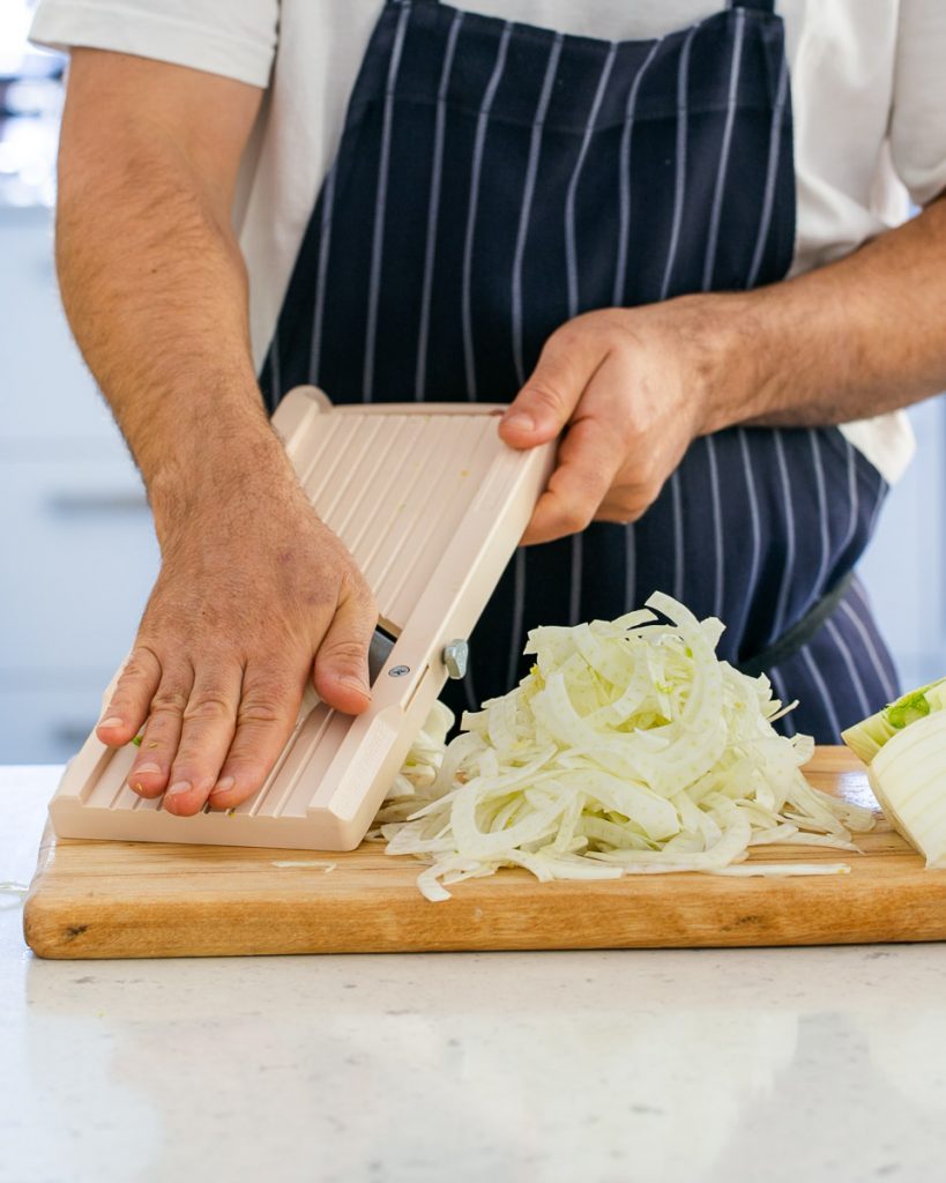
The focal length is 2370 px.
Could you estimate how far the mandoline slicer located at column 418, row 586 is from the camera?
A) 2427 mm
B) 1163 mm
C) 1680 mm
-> B
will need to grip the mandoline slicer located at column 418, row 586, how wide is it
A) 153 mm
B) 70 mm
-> A
